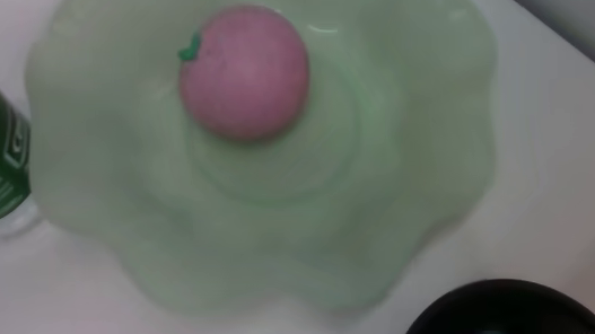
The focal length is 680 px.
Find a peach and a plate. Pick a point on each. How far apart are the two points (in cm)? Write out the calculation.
Peach: pixel (244, 72), depth: about 31.6 cm
Plate: pixel (422, 107), depth: about 34.8 cm
Difference in the image plane: about 8.8 cm
Depth difference = 34.8 - 31.6 = 3.2 cm
Total distance = sqrt(difference in the image plane^2 + depth difference^2) = sqrt(8.8^2 + 3.2^2) = 9.4 cm
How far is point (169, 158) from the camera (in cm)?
35.2
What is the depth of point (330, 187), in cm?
34.8
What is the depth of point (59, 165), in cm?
30.2
